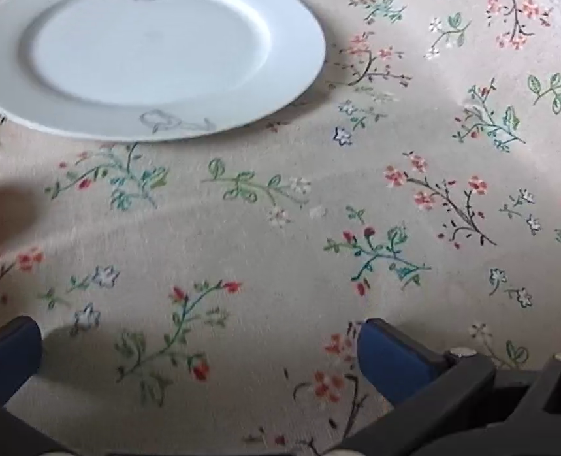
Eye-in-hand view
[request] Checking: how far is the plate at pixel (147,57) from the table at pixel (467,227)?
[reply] 18.4 centimeters.
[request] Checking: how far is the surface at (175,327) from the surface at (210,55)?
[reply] 15.9 centimeters.
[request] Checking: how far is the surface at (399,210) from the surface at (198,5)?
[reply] 18.8 centimeters.
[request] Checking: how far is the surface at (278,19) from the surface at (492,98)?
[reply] 13.5 centimeters.
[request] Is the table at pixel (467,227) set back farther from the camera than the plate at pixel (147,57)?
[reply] No.
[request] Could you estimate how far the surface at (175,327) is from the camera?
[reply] 15.7 centimeters.
